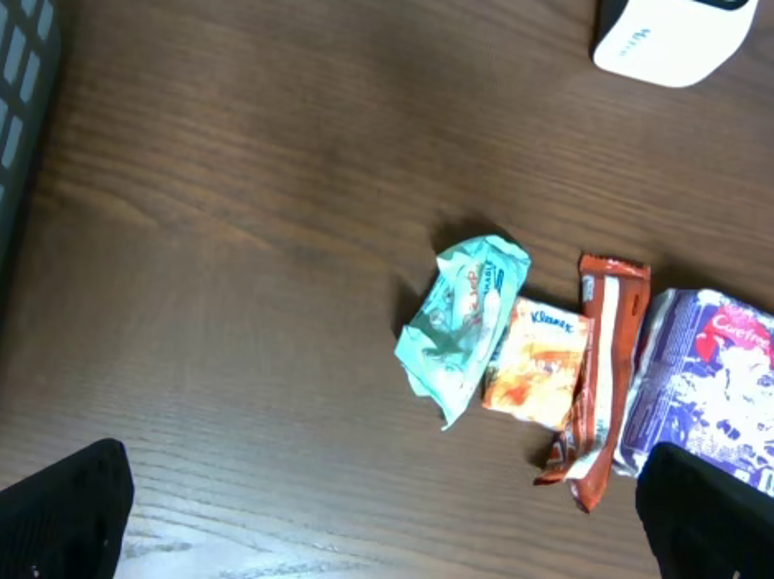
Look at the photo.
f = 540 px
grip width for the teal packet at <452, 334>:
2.0 inches
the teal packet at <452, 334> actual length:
4.3 inches
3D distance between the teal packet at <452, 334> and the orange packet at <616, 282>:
5.0 inches
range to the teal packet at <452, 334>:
12.4 inches
